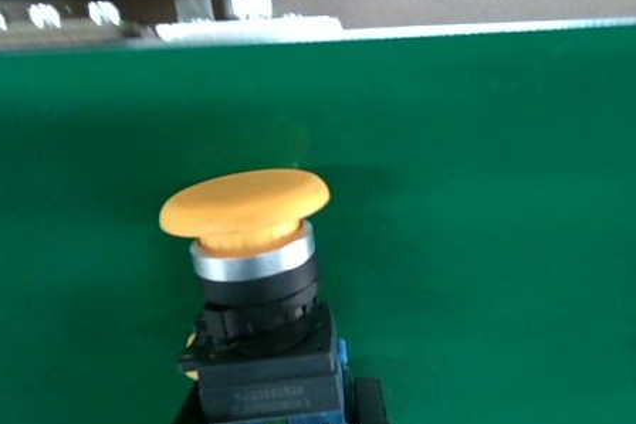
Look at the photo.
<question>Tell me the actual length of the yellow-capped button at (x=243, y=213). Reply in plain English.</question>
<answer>Looks like 3.8cm.</answer>
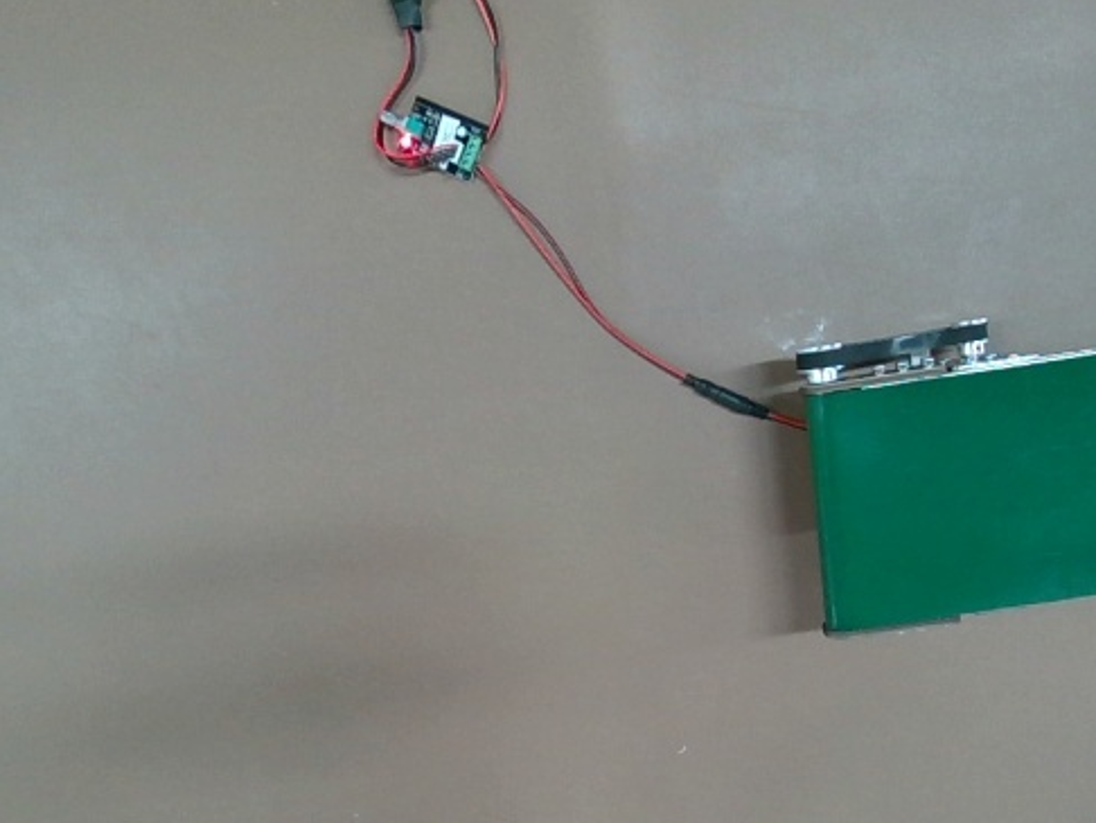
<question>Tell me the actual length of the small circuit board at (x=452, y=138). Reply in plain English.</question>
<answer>Looks like 5.0cm.</answer>
